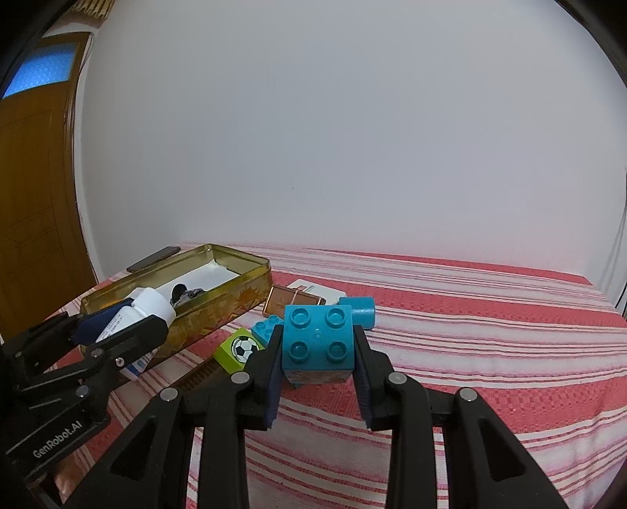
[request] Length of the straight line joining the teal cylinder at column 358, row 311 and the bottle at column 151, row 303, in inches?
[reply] Approx. 7.8in
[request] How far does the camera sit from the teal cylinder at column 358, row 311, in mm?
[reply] Approx. 253mm
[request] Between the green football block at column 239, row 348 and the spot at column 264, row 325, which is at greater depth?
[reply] The spot at column 264, row 325
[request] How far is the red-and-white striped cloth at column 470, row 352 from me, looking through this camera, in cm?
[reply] Approx. 20.7cm
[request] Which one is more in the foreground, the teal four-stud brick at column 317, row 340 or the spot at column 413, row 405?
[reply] The spot at column 413, row 405
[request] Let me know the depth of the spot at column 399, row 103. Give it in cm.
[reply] Approx. 34.4cm
